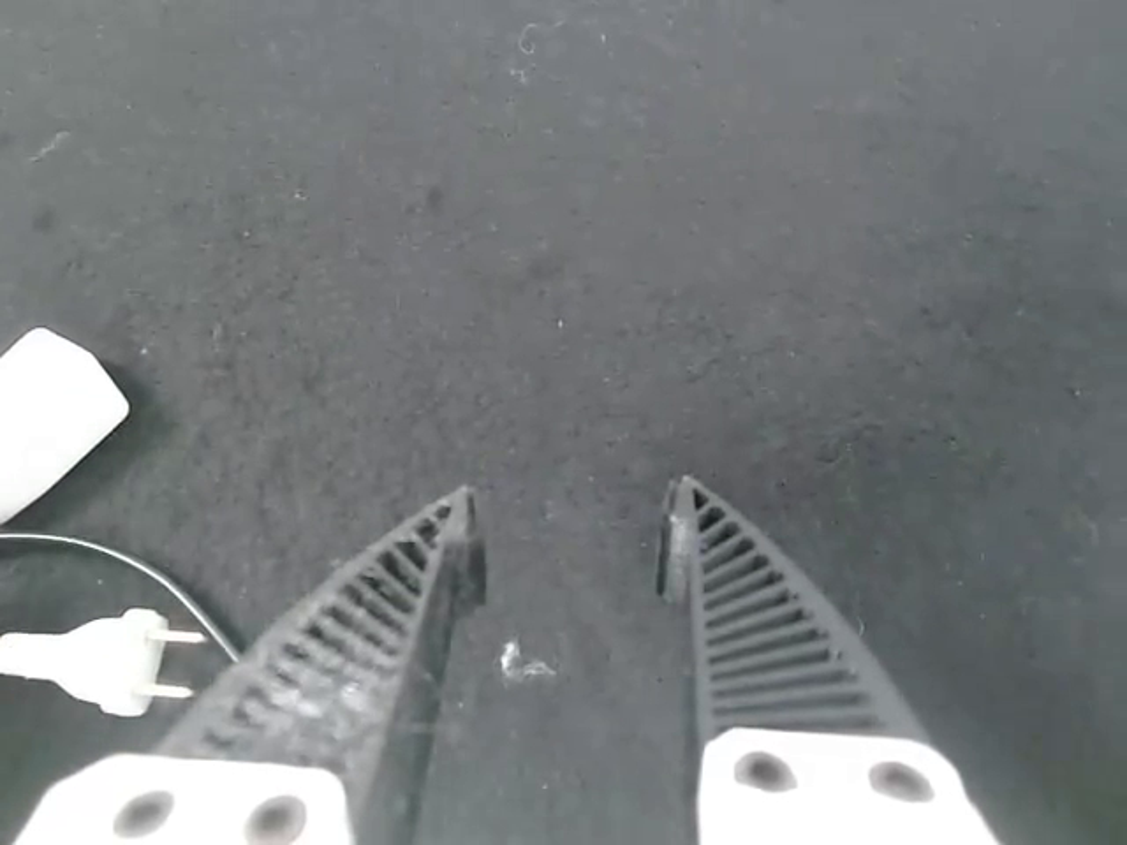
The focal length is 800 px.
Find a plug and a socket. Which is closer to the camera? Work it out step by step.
Plug: at (97, 661), depth ≈ 19.0 cm
Socket: at (44, 414), depth ≈ 22.3 cm
Compare the depths: 19.0 < 22.3
Closer to the camera: plug
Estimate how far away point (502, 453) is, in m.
0.206
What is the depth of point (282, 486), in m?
0.212
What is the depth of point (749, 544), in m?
0.116
